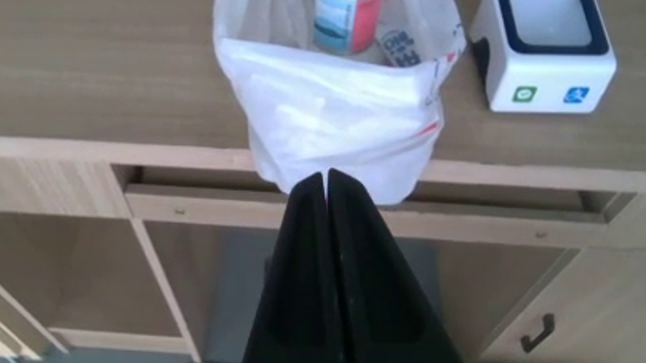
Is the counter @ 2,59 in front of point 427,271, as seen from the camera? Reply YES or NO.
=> YES.
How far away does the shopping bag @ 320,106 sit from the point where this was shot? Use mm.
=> 381
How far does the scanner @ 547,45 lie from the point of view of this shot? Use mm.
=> 480
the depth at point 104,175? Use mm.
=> 509
